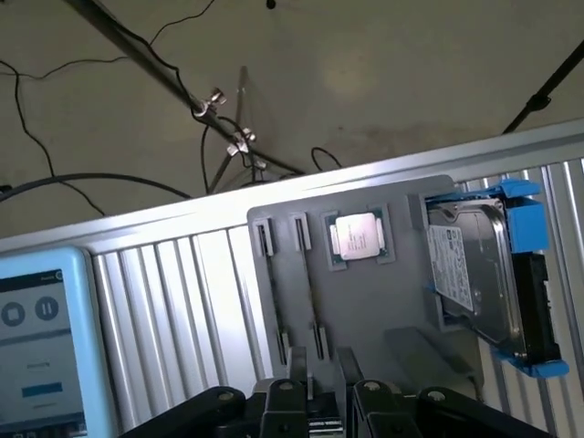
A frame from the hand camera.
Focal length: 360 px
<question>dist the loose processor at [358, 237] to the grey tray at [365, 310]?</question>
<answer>0.075 metres</answer>
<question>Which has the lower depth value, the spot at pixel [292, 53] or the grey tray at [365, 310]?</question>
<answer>the grey tray at [365, 310]</answer>
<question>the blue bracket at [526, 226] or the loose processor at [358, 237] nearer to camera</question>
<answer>the blue bracket</answer>
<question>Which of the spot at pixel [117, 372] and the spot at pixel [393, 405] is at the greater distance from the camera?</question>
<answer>the spot at pixel [117, 372]</answer>
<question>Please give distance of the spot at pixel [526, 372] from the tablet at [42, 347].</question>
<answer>0.410 metres</answer>
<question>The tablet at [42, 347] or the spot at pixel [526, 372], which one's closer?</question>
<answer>the spot at pixel [526, 372]</answer>
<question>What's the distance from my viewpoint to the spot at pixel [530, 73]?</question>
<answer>1.204 metres</answer>
